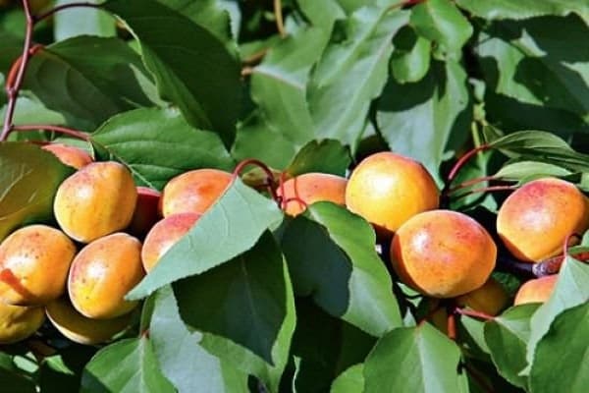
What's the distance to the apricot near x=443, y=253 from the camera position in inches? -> 31.2in.
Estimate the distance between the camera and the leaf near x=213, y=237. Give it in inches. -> 29.9in.
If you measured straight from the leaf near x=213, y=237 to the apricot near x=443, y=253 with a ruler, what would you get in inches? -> 4.1in.
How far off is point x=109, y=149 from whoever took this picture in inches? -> 34.8in.
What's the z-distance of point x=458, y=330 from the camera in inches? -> 32.5in.
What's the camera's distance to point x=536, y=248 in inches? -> 31.9in.
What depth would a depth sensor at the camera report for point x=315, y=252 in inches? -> 31.4in.
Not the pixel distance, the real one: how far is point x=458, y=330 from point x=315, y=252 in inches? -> 3.1in.
